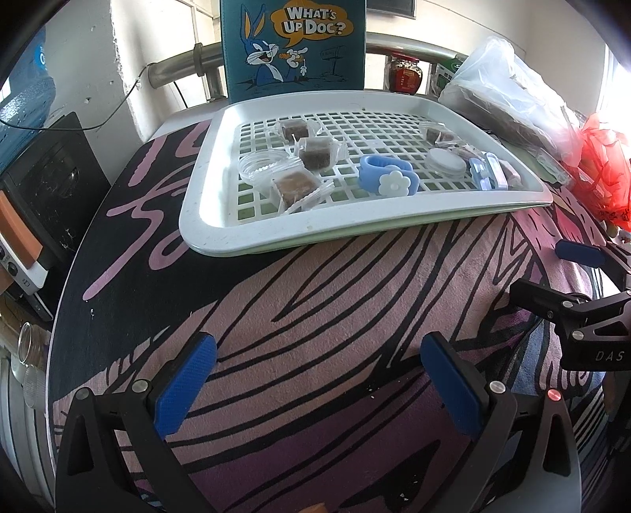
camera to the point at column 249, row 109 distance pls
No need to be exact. Roughly 10 inches.
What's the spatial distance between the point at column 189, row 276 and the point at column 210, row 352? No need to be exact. Straight line: 2 inches.
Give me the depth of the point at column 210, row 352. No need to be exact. Maybe 4 inches.
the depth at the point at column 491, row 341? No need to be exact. The depth is 4 inches.
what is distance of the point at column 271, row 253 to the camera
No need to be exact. About 6 inches.
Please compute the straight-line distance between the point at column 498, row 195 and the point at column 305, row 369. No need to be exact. It comes to 6 inches.
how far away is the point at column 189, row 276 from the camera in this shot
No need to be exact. Roughly 5 inches.
